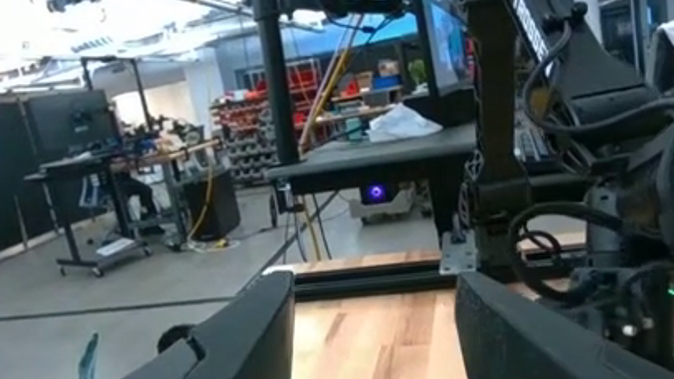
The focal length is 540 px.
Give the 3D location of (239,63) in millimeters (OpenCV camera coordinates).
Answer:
(-898, -1152, 4913)

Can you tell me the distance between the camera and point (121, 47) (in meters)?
4.916

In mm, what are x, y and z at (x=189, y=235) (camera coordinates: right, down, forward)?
(-1113, 350, 4017)

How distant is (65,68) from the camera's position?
15.782 ft

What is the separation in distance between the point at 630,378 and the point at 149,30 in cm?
539.6

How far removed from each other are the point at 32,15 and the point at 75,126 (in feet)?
4.069

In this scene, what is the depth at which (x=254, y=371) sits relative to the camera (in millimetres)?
71

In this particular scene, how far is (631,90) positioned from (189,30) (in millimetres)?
5102

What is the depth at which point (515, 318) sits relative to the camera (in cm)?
8.1

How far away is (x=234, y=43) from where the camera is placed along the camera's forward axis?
487.5cm

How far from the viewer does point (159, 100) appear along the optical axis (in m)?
4.827

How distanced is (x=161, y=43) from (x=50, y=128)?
1.314 metres

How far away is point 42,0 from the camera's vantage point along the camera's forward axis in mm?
4619

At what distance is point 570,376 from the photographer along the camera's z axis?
6.5 centimetres

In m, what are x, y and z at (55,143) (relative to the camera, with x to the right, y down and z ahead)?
(-2.240, -0.368, 4.206)

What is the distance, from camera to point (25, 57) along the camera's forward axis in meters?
4.699
